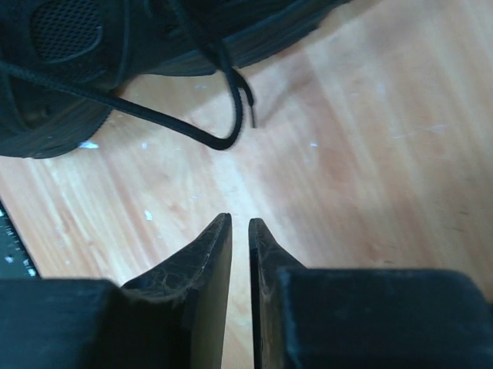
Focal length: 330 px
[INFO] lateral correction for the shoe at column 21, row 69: Left: 7.7 cm.
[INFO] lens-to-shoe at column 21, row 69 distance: 11.8 cm.
